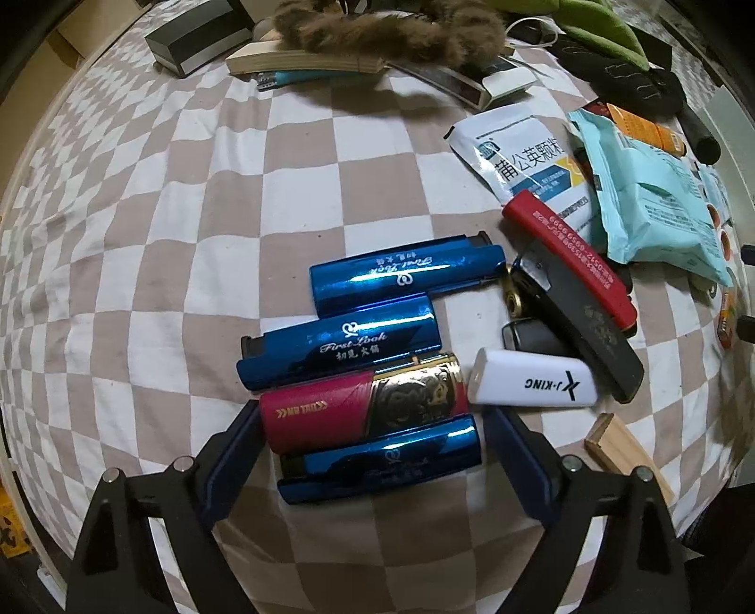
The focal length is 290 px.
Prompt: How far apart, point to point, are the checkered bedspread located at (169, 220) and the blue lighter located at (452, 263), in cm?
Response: ~13.3 centimeters

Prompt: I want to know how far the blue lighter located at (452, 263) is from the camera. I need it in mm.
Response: ~98 millimeters

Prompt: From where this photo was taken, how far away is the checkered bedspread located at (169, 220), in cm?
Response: ~11.1 centimeters

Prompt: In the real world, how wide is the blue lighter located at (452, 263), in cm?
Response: ~1.8 centimeters

